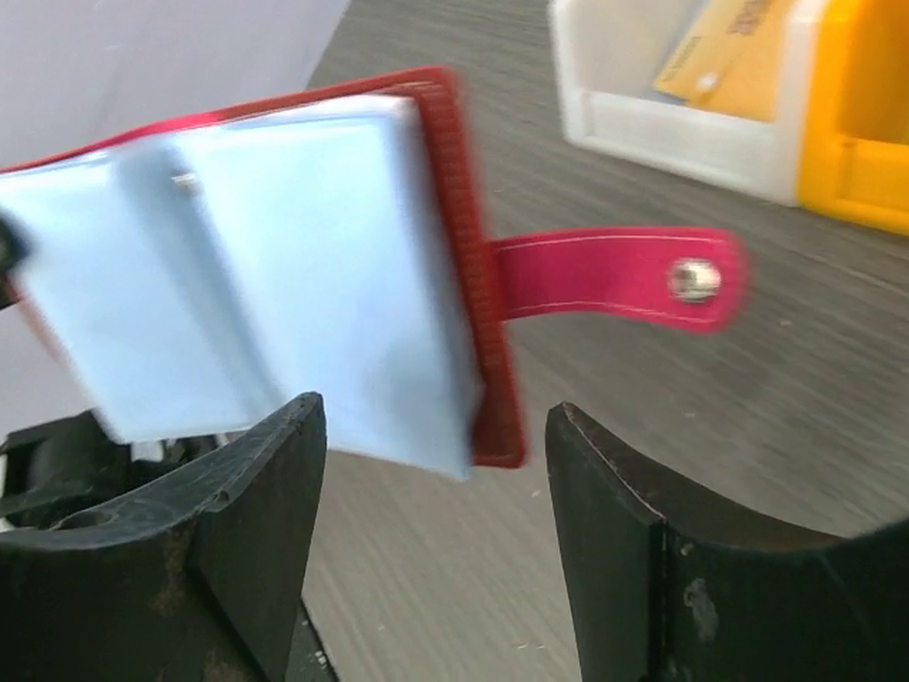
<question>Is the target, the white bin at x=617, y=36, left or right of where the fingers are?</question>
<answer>Right.</answer>
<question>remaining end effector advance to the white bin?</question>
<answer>Approximately 0.211m.</answer>
